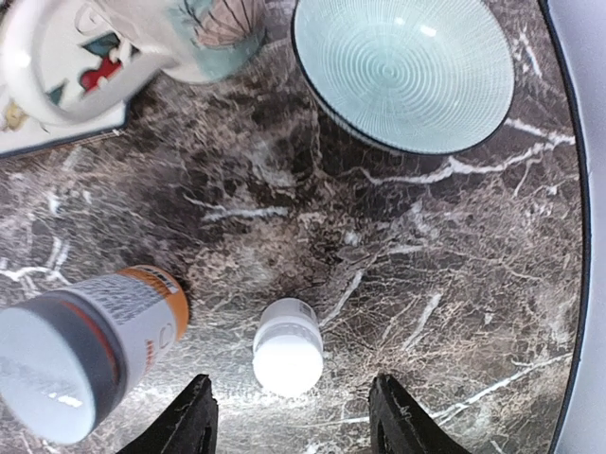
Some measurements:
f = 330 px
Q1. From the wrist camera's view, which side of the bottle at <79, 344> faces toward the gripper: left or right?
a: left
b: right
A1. b

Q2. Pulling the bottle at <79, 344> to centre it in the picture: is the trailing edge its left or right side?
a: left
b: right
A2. a

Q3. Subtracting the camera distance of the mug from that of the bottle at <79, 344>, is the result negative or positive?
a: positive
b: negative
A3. b

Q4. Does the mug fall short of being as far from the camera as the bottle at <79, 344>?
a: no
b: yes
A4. a

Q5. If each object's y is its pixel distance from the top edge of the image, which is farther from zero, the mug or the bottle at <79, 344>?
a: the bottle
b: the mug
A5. a

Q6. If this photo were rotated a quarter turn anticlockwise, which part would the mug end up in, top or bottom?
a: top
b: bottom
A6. b

